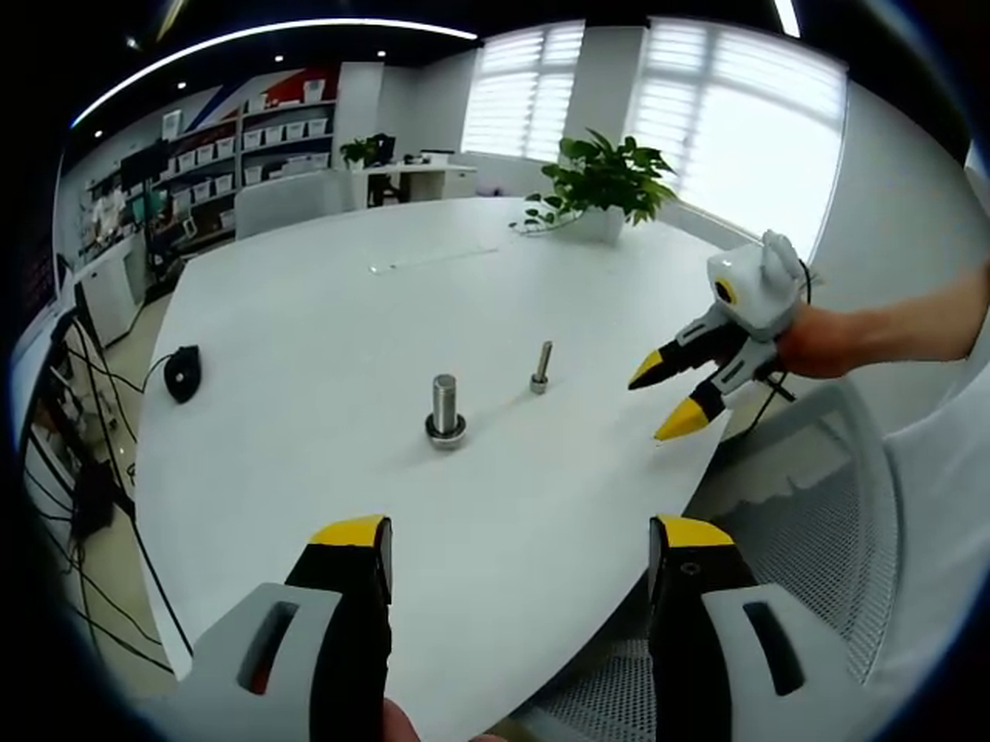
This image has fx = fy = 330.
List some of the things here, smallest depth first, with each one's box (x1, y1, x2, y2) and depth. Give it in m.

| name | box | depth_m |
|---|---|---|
| metal bolt | [531, 340, 552, 394] | 0.351 |
| white desk | [136, 199, 724, 742] | 0.360 |
| green potted plant | [510, 130, 676, 244] | 0.817 |
| green potted plant | [340, 138, 374, 170] | 2.027 |
| white desk | [353, 164, 476, 209] | 2.519 |

